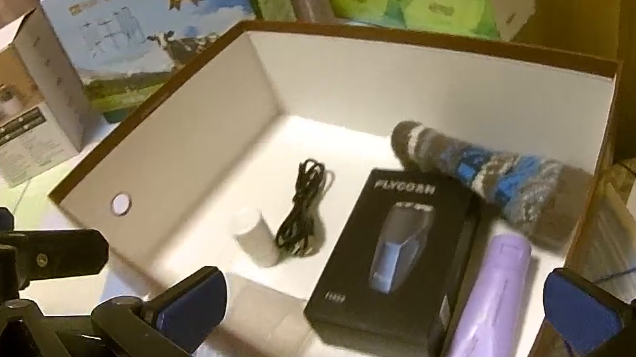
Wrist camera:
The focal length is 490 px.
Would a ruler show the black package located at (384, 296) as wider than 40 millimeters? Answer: yep
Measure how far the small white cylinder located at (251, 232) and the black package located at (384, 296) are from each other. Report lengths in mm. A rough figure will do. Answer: My estimate is 121 millimeters.
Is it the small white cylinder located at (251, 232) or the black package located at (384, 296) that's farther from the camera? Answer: The small white cylinder is further.
